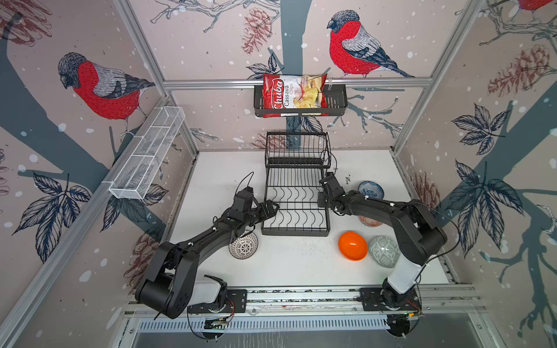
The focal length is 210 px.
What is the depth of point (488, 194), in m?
0.706
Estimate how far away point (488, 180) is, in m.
0.705
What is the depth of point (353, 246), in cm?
86.3
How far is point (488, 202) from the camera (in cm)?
70.4
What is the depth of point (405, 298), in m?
0.691
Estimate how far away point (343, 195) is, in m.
0.719
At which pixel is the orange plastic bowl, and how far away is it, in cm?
(352, 246), 86.3 cm
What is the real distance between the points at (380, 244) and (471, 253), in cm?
30.9
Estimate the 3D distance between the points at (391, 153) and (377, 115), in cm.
26.4
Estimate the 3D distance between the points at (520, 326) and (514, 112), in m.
0.632
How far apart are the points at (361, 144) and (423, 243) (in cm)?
87.6
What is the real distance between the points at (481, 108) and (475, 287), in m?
0.646
